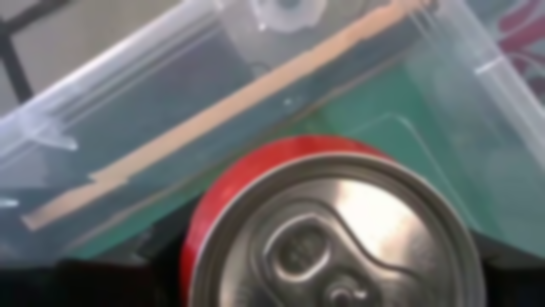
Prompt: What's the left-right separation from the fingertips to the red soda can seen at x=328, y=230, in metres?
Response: It's 0.003 meters to the right.

